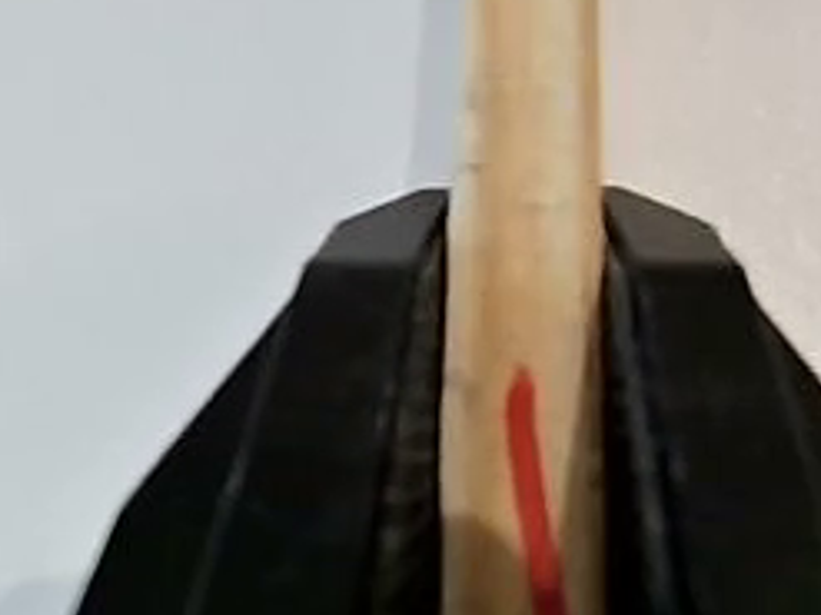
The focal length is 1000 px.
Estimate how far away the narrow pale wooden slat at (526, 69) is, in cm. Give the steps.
Actual span ≈ 1.1 cm
Edges: (469, 69), (595, 70)
Span in pixels = sqrt((595 - 469)^2 + (70 - 69)^2) = 126 px
Depth = focal length * actual span / span in pixels = 1000 * 1.1 / 126 = 8.7 cm
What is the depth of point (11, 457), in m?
0.115
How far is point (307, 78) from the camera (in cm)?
13.1
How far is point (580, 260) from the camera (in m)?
0.079
